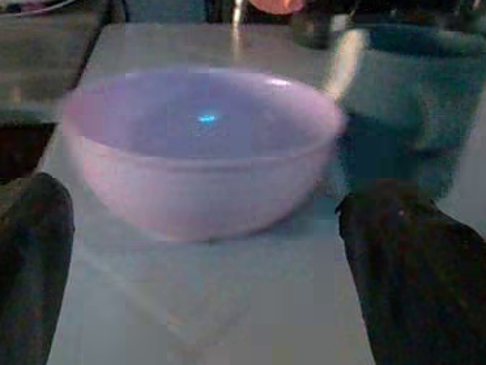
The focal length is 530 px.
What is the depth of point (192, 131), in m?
0.309
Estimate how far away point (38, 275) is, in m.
0.079
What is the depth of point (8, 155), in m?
0.464
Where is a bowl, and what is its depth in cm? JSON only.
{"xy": [250, 168], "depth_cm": 20.8}
